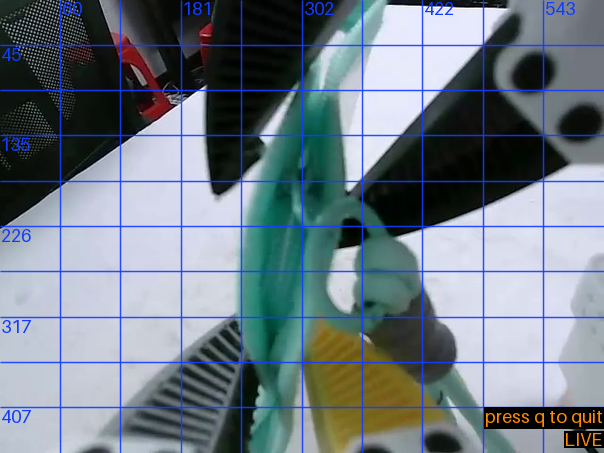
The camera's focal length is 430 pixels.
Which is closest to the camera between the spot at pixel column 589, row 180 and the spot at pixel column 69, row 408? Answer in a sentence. Of the spot at pixel column 589, row 180 and the spot at pixel column 69, row 408, nearest the camera position is the spot at pixel column 69, row 408.
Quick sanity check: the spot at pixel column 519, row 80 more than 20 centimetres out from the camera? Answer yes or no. No
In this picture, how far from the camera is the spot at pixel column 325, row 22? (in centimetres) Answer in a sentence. In this image, the depth of the spot at pixel column 325, row 22 is roughly 8.9 centimetres.
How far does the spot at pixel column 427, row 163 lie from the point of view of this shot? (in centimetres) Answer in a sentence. The distance between the lens and the spot at pixel column 427, row 163 is 9.1 centimetres.
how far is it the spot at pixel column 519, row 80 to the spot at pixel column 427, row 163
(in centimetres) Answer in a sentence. Going straight from the spot at pixel column 519, row 80 to the spot at pixel column 427, row 163 covers 2.7 centimetres.
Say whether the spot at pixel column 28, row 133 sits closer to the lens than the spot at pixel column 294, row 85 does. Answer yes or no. No
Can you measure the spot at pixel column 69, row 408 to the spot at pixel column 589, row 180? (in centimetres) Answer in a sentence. In the real scene, the spot at pixel column 69, row 408 and the spot at pixel column 589, row 180 are separated by 42.3 centimetres, point to point.
